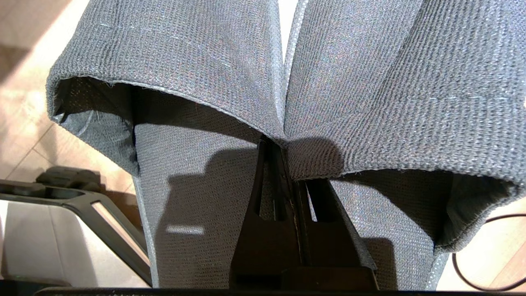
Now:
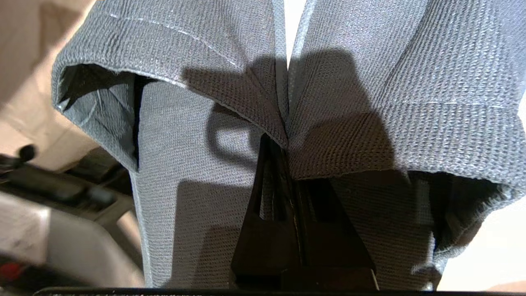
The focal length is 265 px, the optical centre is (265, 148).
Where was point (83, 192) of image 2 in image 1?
[46, 191]
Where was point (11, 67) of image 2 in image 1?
out of view
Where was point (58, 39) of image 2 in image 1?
[7, 74]
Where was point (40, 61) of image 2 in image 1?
out of view
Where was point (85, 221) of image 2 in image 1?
[50, 206]
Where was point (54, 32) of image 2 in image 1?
[2, 68]
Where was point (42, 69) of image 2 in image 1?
out of view
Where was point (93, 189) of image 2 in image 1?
[58, 190]
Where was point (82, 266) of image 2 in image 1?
[48, 261]
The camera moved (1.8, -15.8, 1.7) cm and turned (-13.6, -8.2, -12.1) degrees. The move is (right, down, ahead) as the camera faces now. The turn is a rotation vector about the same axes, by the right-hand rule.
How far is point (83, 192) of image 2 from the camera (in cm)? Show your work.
Same point in image 1: (46, 191)
Lens distortion: small
Corrected for the turn = (46, 191) rotated by (13.6, 8.2, 12.1) degrees = (104, 88)
Disparity in y = 88 − 192 = -104 px
Pixels from centre = 88 − 148 = -60 px
Depth = (focal length × move down − pixels from centre × move ahead) / disparity = (265 × (-15.8) − (-60) × 1.7) / (-104) = (-4187 − (-102)) / (-104) = -4085 / (-104) = 39.3 cm
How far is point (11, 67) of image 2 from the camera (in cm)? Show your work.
Same point in image 1: out of view, so can't triangulate
Depth ≈ 53.6 cm
